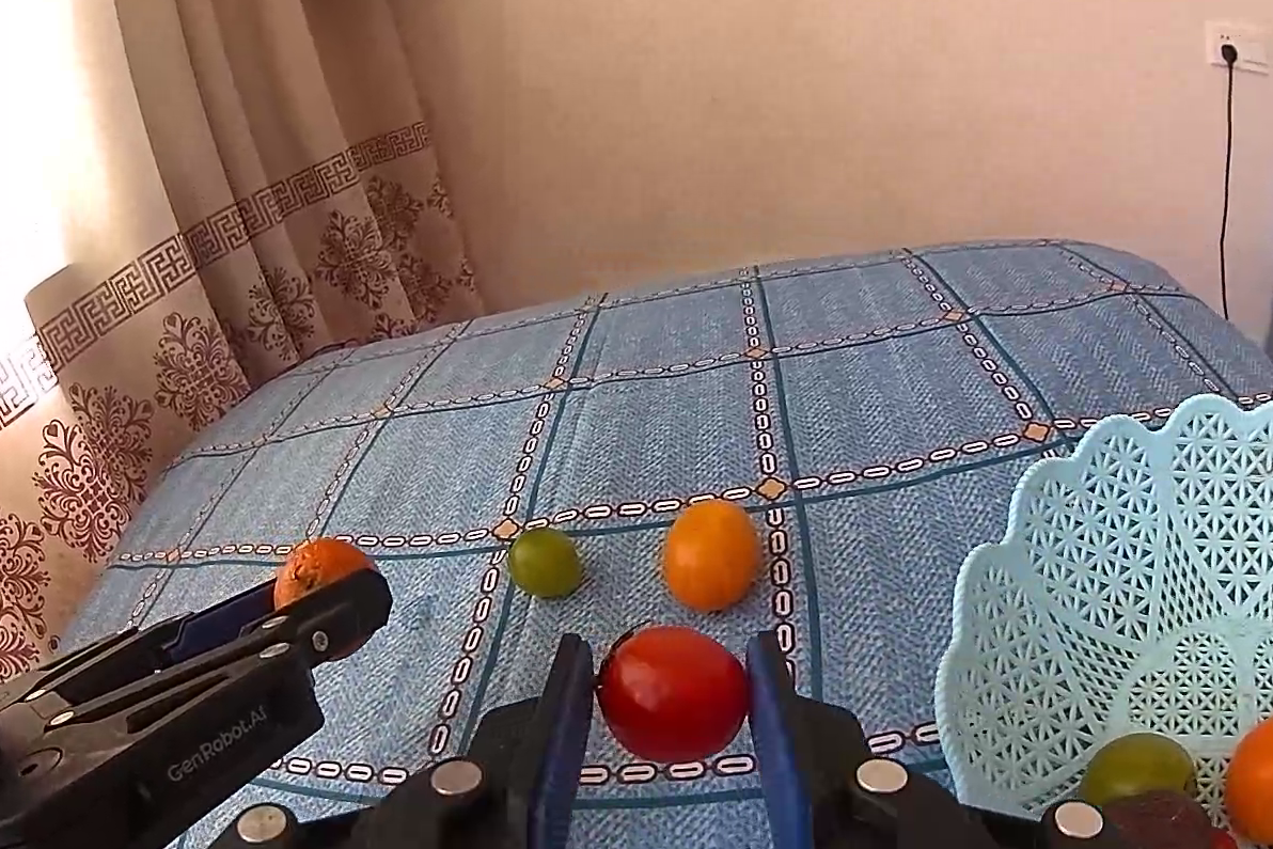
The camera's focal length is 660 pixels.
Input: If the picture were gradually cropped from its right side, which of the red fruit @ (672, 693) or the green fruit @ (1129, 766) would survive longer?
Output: the red fruit
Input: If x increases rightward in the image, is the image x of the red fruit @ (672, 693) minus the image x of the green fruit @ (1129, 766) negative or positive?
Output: negative
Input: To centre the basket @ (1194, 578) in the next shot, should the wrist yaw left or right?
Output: right
